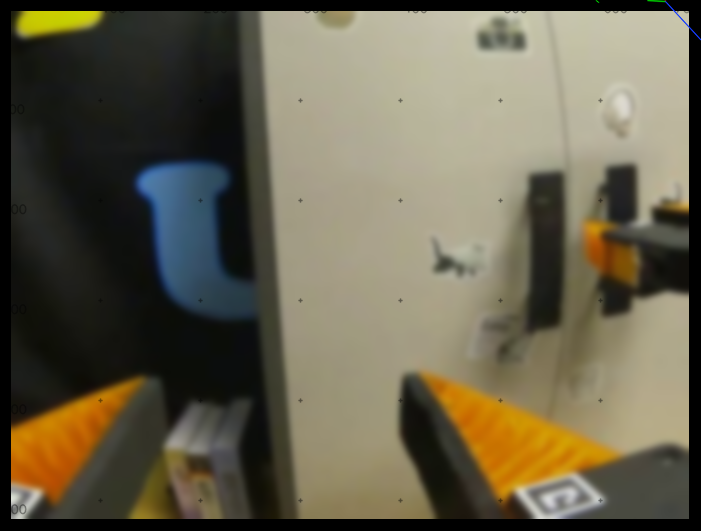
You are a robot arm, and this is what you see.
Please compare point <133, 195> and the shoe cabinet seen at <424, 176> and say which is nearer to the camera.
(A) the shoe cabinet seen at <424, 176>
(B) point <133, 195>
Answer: (A)
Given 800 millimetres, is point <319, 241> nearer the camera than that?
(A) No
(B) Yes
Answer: (B)
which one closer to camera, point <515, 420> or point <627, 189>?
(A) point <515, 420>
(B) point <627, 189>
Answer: (A)
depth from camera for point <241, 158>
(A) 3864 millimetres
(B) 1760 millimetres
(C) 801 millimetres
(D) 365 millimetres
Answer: (C)
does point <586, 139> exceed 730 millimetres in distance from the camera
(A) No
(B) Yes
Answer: (A)
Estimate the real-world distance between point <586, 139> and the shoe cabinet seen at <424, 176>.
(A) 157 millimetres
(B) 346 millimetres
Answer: (A)
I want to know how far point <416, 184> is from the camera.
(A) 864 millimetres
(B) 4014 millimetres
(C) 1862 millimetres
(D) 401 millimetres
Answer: (D)
